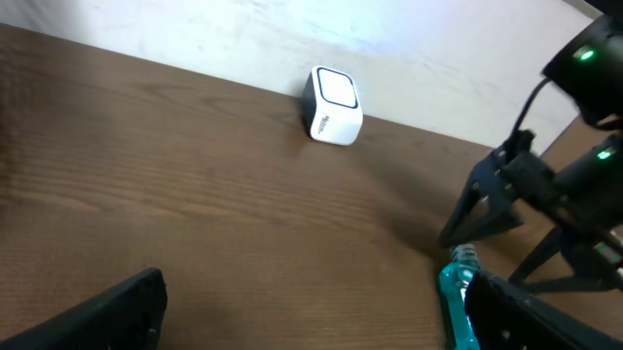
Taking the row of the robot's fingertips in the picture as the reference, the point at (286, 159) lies above it.
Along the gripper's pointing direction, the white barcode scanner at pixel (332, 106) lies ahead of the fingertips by 0.44 metres.
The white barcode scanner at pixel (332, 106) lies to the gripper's right.
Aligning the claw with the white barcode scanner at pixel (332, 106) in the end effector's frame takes 0.03 metres right and 0.05 metres down.
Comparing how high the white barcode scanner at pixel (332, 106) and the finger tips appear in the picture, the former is higher.
